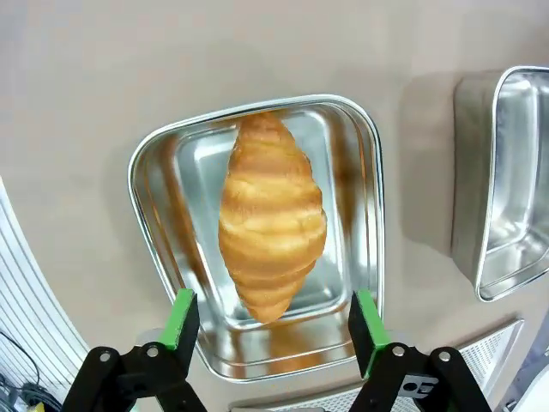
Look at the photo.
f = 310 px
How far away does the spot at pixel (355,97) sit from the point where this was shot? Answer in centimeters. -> 19.1 cm
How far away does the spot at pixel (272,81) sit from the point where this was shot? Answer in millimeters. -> 183 mm
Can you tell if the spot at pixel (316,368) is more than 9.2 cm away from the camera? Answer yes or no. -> Yes
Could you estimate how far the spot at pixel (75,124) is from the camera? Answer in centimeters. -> 17.8 cm
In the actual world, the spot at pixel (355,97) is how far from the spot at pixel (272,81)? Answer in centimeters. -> 5.6 cm
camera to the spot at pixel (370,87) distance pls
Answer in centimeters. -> 18.9 cm
